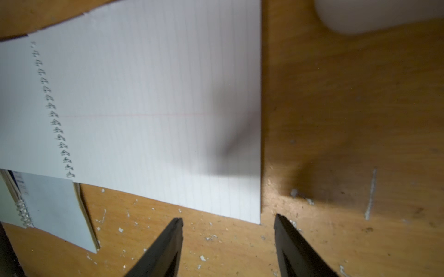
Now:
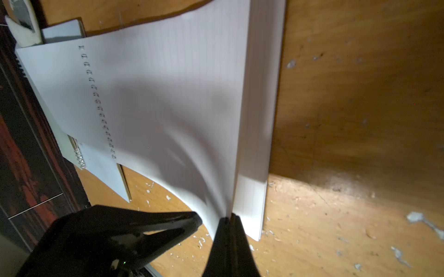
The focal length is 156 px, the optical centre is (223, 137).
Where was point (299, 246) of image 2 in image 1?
[236, 241]
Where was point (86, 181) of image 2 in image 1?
[19, 236]
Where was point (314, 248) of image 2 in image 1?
[246, 239]
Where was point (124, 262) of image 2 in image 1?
out of view
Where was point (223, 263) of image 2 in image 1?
on the gripper
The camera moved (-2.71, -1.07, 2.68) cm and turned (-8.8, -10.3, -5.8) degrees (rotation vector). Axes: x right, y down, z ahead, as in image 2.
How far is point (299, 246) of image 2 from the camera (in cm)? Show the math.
In image 1: (236, 241)
Lens distortion: small, but non-square pixels can throw off triangulation
Depth: about 11.4 cm
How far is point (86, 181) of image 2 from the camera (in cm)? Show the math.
In image 1: (19, 236)
Lens distortion: small, but non-square pixels can throw off triangulation
Depth: about 42.8 cm
